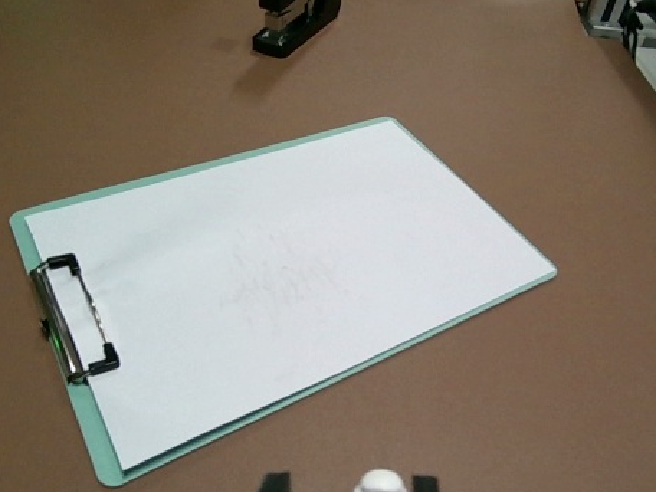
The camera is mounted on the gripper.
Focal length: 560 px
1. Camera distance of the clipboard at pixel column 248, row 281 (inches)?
13.9 in
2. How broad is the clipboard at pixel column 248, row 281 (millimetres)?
305 mm
